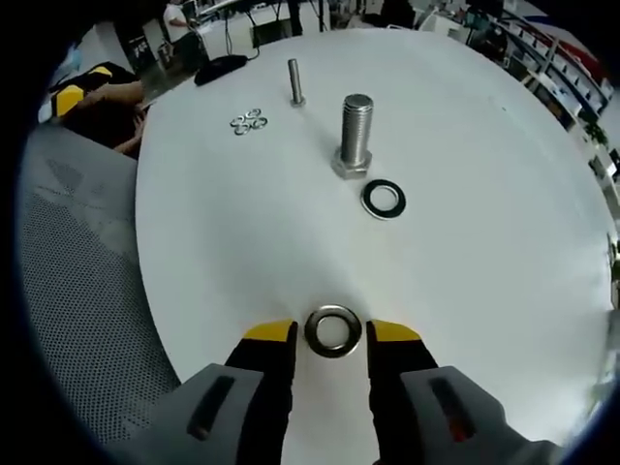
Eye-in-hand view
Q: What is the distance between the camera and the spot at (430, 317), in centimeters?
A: 12.1
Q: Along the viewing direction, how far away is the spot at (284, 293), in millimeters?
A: 132
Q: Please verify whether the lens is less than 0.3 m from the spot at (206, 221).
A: Yes
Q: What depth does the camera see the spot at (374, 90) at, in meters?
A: 0.217
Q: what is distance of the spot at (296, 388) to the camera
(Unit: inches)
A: 4.2
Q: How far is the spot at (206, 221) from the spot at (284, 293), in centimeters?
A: 9.1
